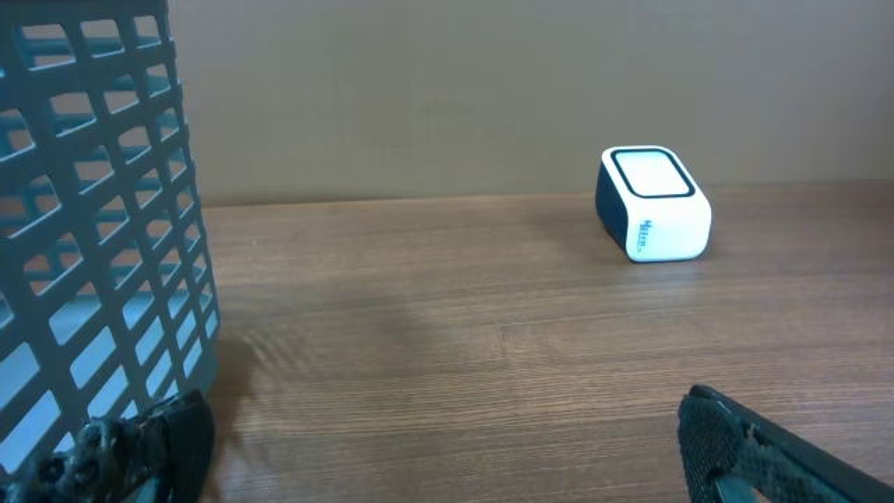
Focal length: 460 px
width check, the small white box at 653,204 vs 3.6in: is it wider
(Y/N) Y.
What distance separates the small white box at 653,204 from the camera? About 17.8in from the camera.
